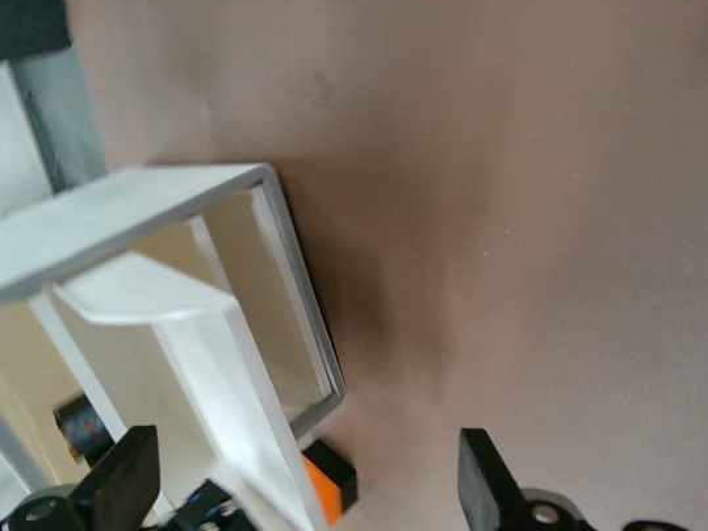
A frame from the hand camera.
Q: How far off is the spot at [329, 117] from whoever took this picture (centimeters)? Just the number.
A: 39.4
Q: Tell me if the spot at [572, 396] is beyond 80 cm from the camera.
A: No.
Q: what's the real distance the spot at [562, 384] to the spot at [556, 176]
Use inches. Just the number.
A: 5.7
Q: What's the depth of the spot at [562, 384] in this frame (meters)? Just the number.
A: 0.345
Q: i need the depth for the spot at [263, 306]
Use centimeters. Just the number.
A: 56.3
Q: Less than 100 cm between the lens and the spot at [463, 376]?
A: Yes.
